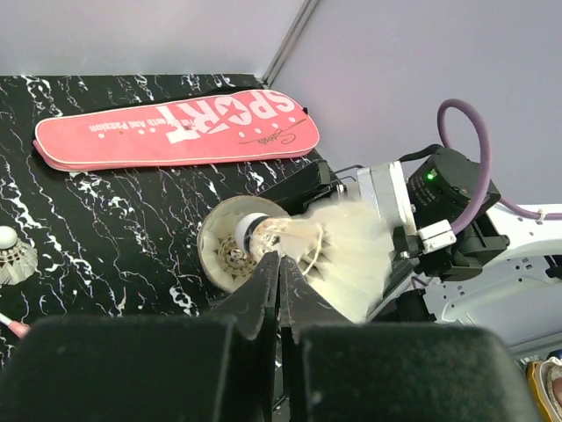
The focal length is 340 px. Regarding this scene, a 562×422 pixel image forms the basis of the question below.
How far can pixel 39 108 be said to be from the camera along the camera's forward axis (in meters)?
0.617

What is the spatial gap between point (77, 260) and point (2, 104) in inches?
12.87

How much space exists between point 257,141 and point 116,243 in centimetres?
43.2

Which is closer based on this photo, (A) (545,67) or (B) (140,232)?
(B) (140,232)

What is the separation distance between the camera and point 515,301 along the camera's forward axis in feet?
2.707

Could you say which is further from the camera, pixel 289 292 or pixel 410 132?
pixel 410 132

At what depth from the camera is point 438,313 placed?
1.925 ft

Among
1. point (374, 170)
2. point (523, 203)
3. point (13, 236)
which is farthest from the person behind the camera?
point (523, 203)

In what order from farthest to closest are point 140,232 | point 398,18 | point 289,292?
point 398,18 > point 140,232 > point 289,292

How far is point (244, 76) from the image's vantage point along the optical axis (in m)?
1.027

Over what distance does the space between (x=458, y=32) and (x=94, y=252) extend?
2.759ft

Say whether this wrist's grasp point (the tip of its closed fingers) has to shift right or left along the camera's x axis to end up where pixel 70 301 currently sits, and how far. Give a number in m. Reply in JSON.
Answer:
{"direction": "left", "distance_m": 0.291}

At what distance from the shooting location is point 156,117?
0.716 m

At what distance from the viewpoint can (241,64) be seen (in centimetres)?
99.3

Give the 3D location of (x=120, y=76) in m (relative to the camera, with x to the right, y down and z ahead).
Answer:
(-0.364, -0.309, 0.765)

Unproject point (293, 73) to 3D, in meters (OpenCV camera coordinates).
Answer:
(0.035, -0.432, 1.048)

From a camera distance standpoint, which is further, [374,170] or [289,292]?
[374,170]

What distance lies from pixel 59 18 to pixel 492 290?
86.6 centimetres

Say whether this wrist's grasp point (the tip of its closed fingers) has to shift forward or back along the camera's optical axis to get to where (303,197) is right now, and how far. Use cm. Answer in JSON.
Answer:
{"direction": "forward", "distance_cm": 12.8}

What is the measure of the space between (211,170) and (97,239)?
0.283 meters

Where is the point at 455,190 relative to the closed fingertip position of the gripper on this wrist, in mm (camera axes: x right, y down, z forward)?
(136, -38, 115)

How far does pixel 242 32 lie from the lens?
0.888m

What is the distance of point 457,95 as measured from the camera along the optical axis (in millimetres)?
775

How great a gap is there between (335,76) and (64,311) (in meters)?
0.846

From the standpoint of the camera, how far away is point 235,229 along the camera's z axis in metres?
0.233

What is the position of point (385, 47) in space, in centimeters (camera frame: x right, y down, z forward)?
(25.7, -41.7, 84.8)

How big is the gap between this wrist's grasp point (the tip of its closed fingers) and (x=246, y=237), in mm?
74
